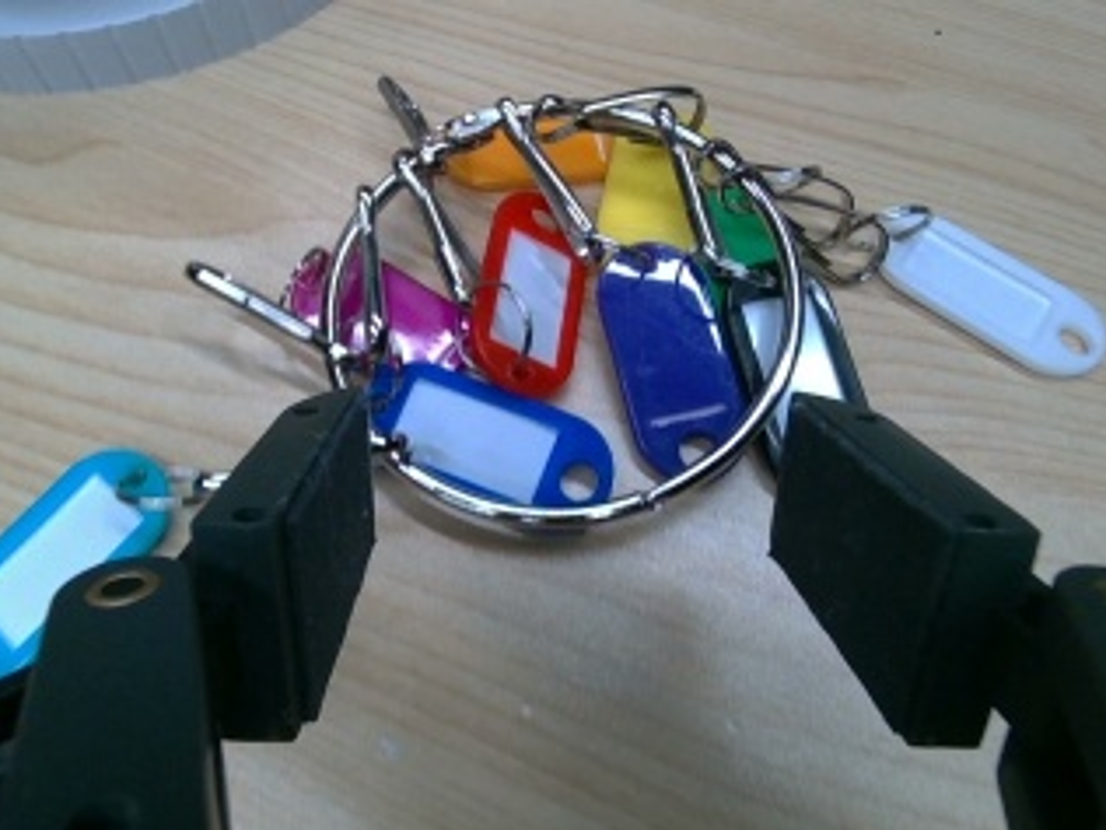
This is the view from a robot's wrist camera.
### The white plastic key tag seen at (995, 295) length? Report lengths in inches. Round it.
Roughly 2 inches.

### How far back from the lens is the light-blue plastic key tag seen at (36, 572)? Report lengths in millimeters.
Roughly 128 millimeters from the viewpoint.

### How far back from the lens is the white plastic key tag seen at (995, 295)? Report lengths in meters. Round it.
Roughly 0.15 meters from the viewpoint.

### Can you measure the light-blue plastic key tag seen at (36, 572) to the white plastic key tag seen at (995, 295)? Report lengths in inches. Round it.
About 7 inches.

